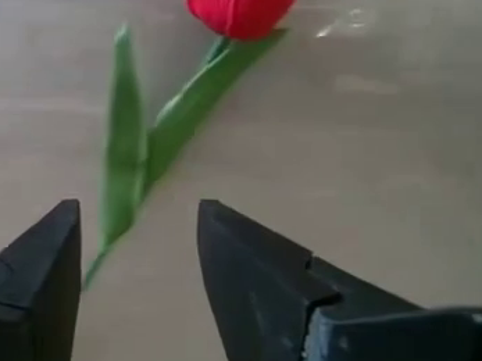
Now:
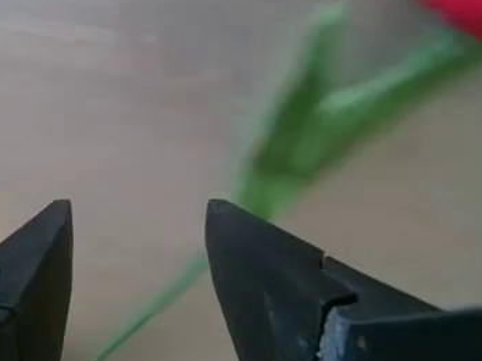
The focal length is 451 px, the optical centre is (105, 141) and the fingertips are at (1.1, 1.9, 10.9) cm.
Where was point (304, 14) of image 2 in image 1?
[113, 36]
